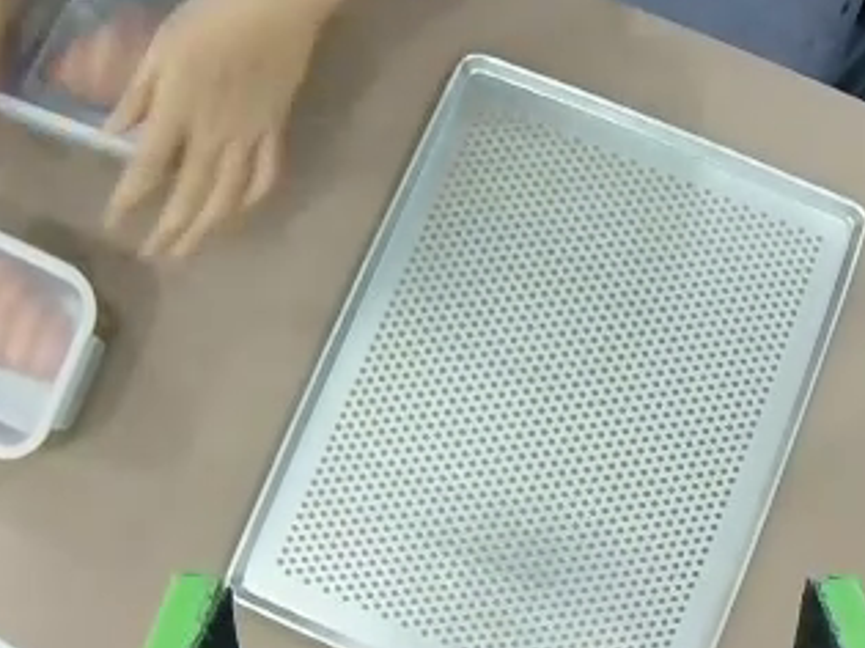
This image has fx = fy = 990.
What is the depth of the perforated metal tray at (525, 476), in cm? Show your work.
Physical size ≈ 30.8 cm
Edges: (338, 320), (770, 498)
Size in the image = √((770 - 338)² + (498 - 320)²) = 467 px
Depth = focal length · physical size / size in the image = 990 · 30.8 / 467 = 65.3 cm
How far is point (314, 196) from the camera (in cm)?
67.2
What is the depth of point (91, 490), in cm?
63.6
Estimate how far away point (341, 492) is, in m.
0.63
